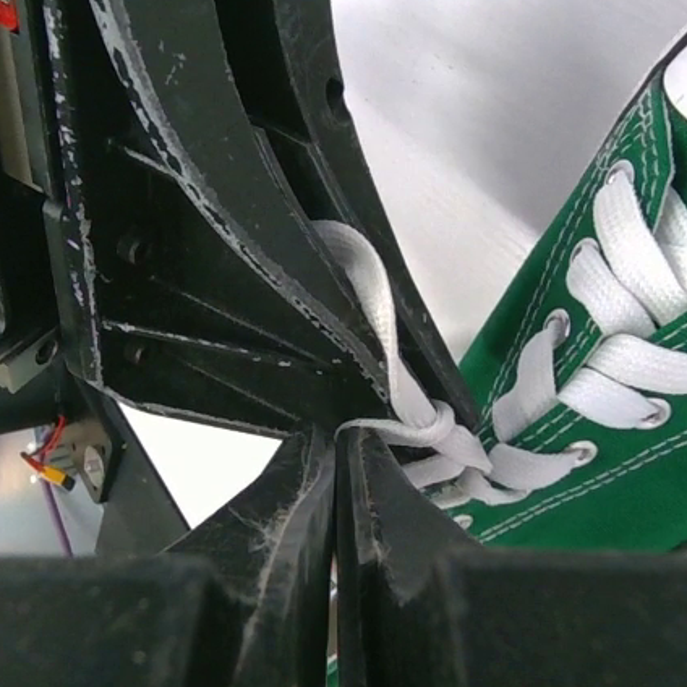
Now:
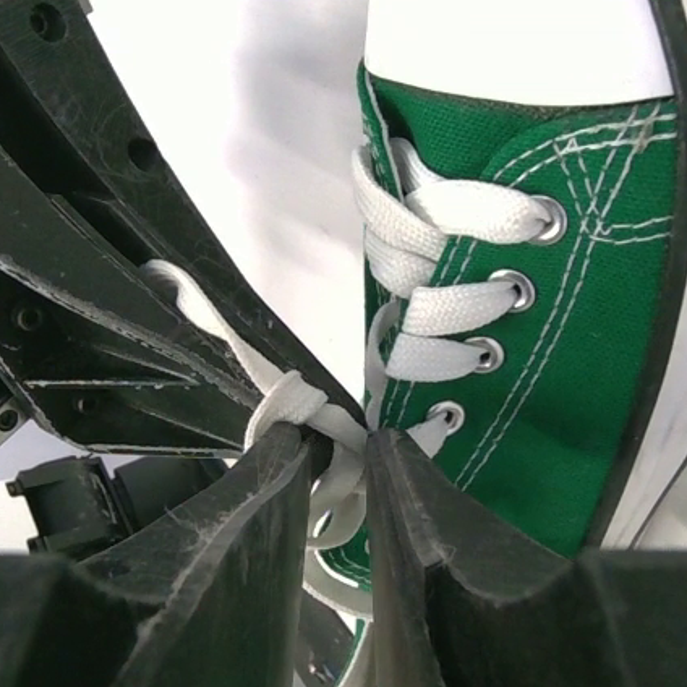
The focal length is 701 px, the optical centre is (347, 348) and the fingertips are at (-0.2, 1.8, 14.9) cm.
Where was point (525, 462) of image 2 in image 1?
[621, 505]
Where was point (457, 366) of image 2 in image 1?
[630, 419]
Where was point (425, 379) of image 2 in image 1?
[593, 419]
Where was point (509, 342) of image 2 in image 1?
[681, 410]
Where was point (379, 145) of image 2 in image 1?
[660, 185]
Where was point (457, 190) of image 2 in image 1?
out of view
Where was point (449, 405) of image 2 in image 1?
[588, 445]
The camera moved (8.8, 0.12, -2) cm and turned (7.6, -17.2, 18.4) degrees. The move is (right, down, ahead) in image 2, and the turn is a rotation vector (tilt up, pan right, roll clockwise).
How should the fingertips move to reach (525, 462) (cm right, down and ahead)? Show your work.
Same point in image 1: (621, 505)
Lens distortion: small
With the camera's turn undone = (621, 505) rotated by (-7.6, 17.2, -18.4) degrees = (984, 490)
Disparity in x = 984 − 525 = 459 px
Pixels from centre = 984 − 347 = 637 px
Depth = (focal length × move right − pixels from centre × move ahead) ÷ disparity = (701 × 8.8 − 637 × (-2)) ÷ 459 = (6168.8 − (-1274)) ÷ 459 = 7442.8 ÷ 459 = 16.2 cm
Right of the camera = (x − centre x) × depth ÷ focal length = (525 − 347) × 16.2 ÷ 701 = 4.1 cm
Down from the camera = (y − centre y) × depth ÷ focal length = (462 − 348) × 16.2 ÷ 701 = 2.6 cm
From the fingertips = (right, down, depth) − fingertips = (4.1, 2.6, 16.2) − (-0.2, 1.8, 14.9) = (4.3, 0.8, 1.3) cm
Is that point where the fingertips would close? maybe
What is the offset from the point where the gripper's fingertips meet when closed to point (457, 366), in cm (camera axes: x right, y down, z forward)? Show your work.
Same point in image 1: (630, 419)
Lens distortion: small
With the camera's turn undone = (630, 419) rotated by (-7.6, 17.2, -18.4) degrees = (950, 385)
Disparity in x = 950 − 457 = 493 px
Pixels from centre = 950 − 347 = 603 px
Depth = (focal length × move right − pixels from centre × move ahead) ÷ disparity = (701 × 8.8 − 603 × (-2)) ÷ 493 = (6168.8 − (-1206)) ÷ 493 = 7374.8 ÷ 493 = 15.0 cm
Right of the camera = (x − centre x) × depth ÷ focal length = (457 − 347) × 15.0 ÷ 701 = 2.4 cm
Down from the camera = (y − centre y) × depth ÷ focal length = (366 − 348) × 15.0 ÷ 701 = 0.4 cm
From the fingertips = (right, down, depth) − fingertips = (2.4, 0.4, 15.0) − (-0.2, 1.8, 14.9) = (2.6, -1.4, 0.1) cm
Is that point where the fingertips would close? maybe
